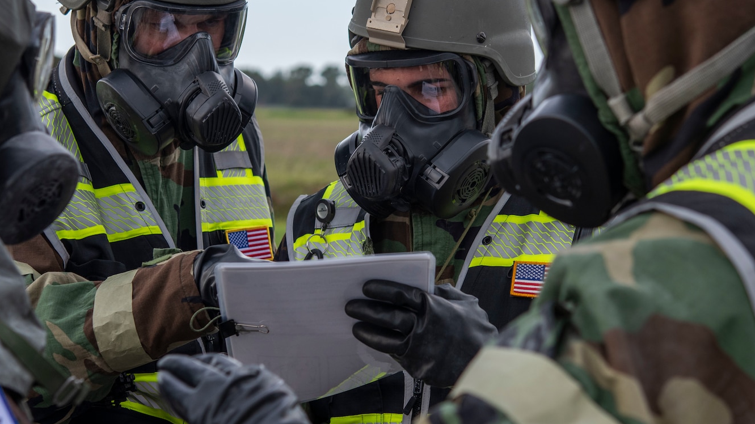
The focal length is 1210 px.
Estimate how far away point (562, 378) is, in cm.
87.6
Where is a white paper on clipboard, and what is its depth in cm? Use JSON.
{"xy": [311, 317], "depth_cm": 140.9}
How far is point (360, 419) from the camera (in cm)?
159.1
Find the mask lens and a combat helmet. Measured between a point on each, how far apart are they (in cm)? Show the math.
Mask lens: at (416, 83), depth ≈ 171.7 cm
Combat helmet: at (448, 5), depth ≈ 169.6 cm
Difference in the image plane ≈ 11.6 cm
Depth difference = 171.7 - 169.6 = 2.1 cm
Distance = sqrt(difference in the image plane^2 + depth difference^2) = sqrt(11.6^2 + 2.1^2) = 11.8 cm
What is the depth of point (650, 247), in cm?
89.0
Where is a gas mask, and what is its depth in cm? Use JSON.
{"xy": [557, 133], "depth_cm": 108.1}
